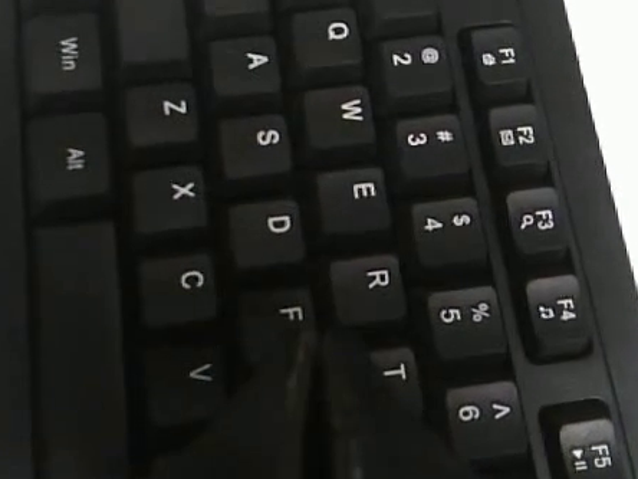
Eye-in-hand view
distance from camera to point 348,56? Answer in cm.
about 15.5 centimetres

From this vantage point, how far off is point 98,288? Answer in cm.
about 14.0 centimetres

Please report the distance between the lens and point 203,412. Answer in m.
about 0.136 metres

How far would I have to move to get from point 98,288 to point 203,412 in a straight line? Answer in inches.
about 1.3 inches

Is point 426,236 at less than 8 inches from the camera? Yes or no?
yes

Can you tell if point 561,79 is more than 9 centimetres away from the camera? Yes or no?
yes

